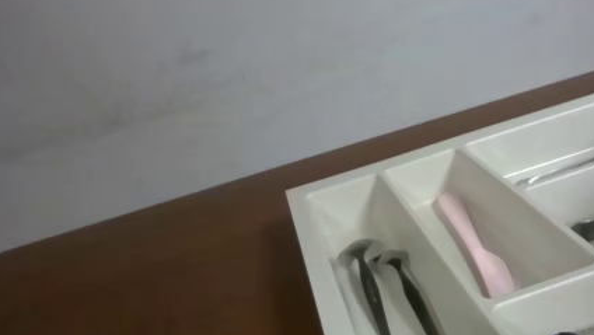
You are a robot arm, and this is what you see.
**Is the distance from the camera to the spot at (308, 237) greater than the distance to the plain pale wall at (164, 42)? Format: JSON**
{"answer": false}

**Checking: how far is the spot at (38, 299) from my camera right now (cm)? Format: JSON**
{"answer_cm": 49}

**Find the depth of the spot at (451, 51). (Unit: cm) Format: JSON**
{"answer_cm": 60}

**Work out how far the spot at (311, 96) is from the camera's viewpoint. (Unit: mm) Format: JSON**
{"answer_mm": 601}

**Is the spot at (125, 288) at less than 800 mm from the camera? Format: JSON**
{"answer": true}

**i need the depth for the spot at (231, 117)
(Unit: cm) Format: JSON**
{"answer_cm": 60}

